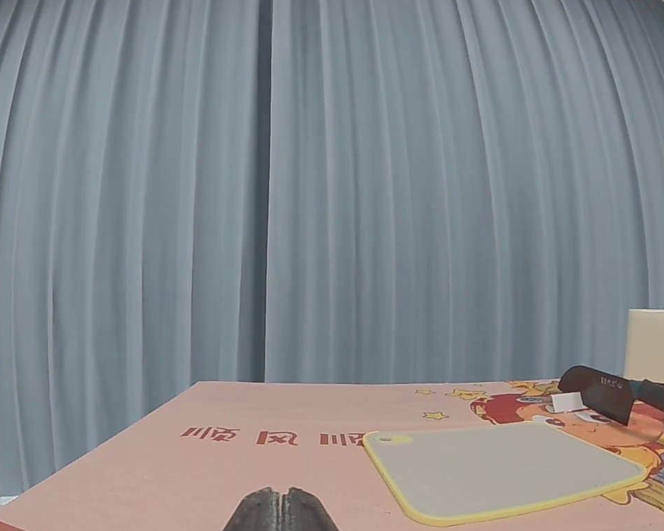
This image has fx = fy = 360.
| range to the grey cutting board near (x=498, y=468) | 30.6 cm |
| distant one of point (x=318, y=445), point (x=471, y=272) | Point (x=471, y=272) |
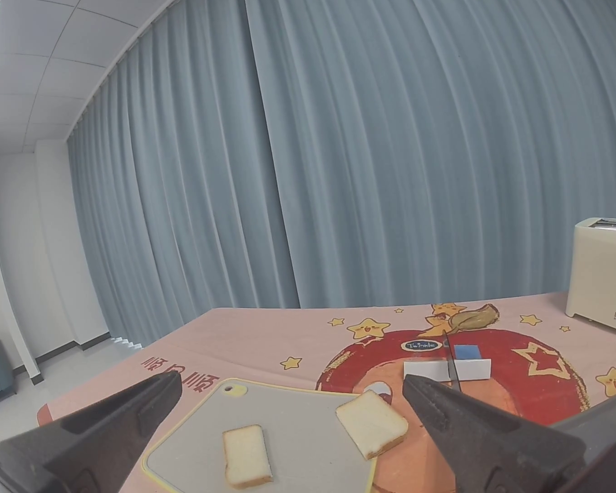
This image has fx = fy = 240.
| range to the small white block near (x=439, y=368) | 26.5 cm |
| distant one of point (x=205, y=97), point (x=386, y=295) | Point (x=205, y=97) |
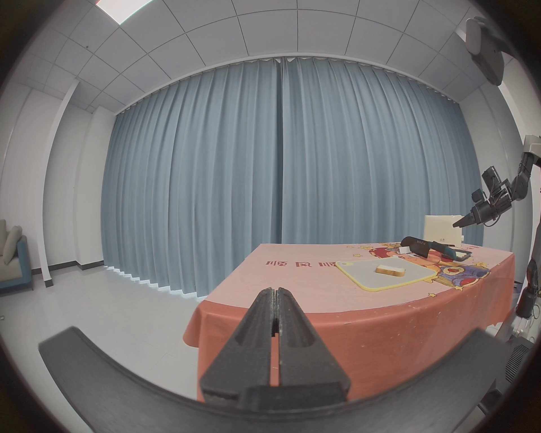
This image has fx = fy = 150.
| range to point (x=167, y=105) | 142.6 cm |
| distant one of point (x=339, y=295), point (x=268, y=242) | Point (x=268, y=242) |
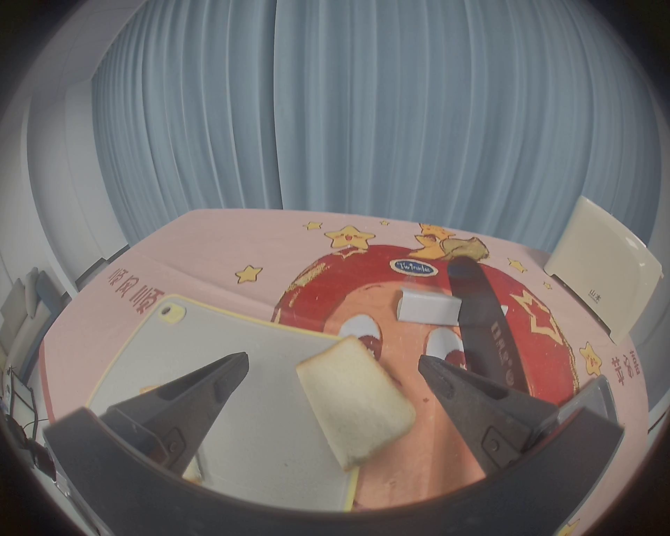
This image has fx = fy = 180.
| range to point (x=422, y=326) | 16.1 cm |
| distant one of the dark blade near (x=481, y=320), the small white block near (x=427, y=307) | The small white block |
